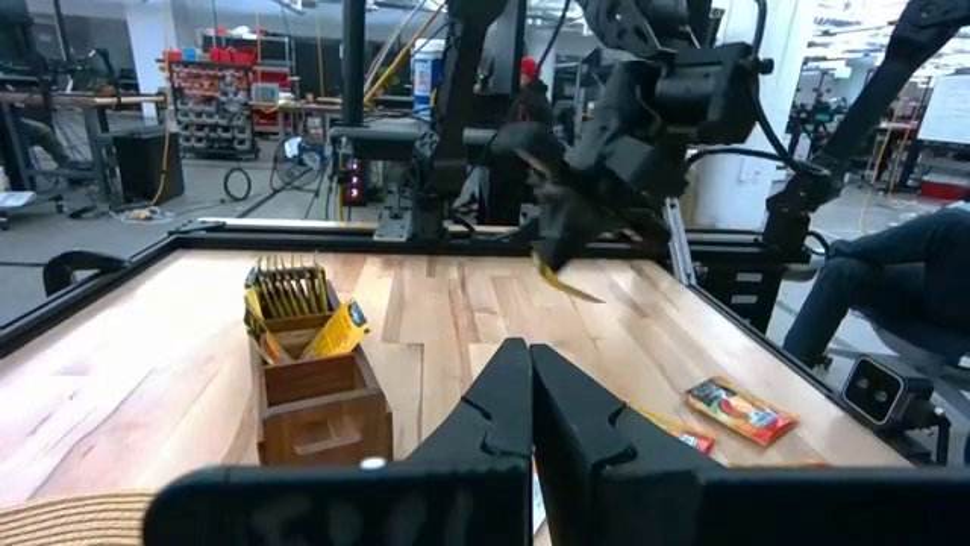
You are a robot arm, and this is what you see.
Query: How much reach is still needed along the approach axis to get level with the orange packet at column 719, row 399? Roughly is fine. Spell it out.
Result: Thirty-two centimetres.
Query: What's the sideways correction so the jaws line up with the orange packet at column 719, row 399? Roughly is fine. Spell it out.
Result: Twenty-two centimetres to the right.
